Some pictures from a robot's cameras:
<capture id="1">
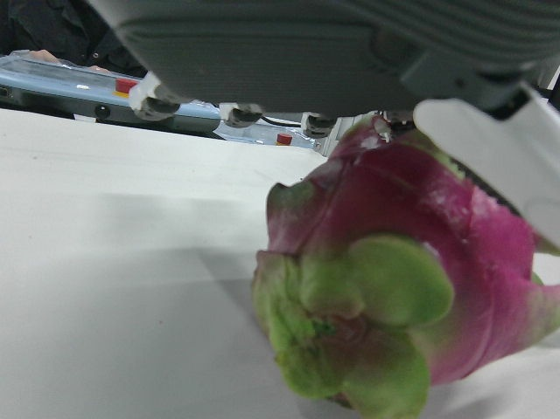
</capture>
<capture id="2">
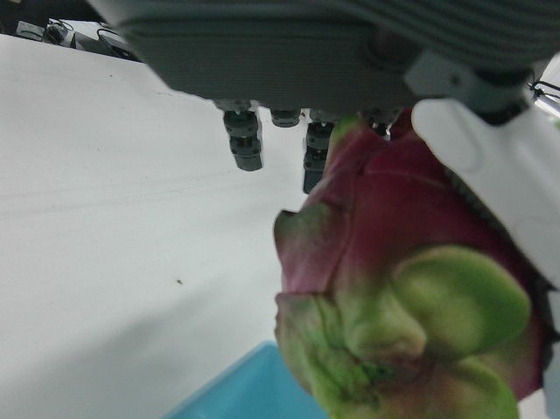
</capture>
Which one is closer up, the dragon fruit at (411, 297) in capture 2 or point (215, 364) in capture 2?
The dragon fruit at (411, 297) in capture 2.
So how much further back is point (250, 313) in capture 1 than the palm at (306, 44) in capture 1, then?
12.0 centimetres.
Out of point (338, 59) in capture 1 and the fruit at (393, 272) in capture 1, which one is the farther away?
The fruit at (393, 272) in capture 1.
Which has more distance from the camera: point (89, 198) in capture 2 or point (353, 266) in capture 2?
Point (89, 198) in capture 2.
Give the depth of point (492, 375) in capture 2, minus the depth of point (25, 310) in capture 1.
-7.3 centimetres.
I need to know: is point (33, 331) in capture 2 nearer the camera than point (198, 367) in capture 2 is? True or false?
True.
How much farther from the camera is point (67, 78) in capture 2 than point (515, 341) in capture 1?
51.0 centimetres.
